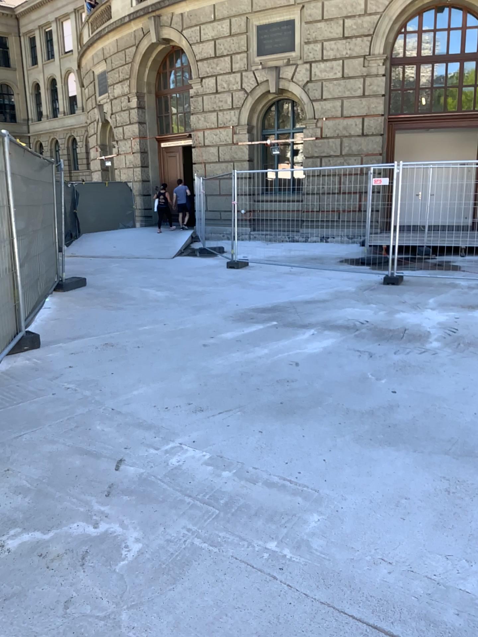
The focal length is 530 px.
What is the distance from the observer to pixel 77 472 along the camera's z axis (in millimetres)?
2744

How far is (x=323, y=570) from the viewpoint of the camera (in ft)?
6.61

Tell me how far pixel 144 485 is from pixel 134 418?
0.87 meters

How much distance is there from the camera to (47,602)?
1.88 m

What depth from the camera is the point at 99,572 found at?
2018 millimetres

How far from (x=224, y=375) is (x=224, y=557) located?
2.27 metres

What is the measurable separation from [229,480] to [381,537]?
2.60 ft

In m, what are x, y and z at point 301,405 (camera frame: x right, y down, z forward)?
(0.42, 0.61, 3.67)

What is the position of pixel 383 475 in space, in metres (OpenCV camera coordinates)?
(0.73, 0.81, 2.71)

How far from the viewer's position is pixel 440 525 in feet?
7.56

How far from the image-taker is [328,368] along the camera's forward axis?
447 centimetres

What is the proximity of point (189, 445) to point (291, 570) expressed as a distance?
1177mm

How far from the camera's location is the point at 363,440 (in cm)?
311

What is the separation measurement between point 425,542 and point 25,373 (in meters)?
3.37

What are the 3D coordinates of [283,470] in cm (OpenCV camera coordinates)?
(23, 80, 277)

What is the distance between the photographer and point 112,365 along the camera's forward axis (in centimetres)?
454

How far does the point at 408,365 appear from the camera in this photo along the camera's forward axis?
176 inches

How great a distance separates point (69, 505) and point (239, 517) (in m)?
0.79
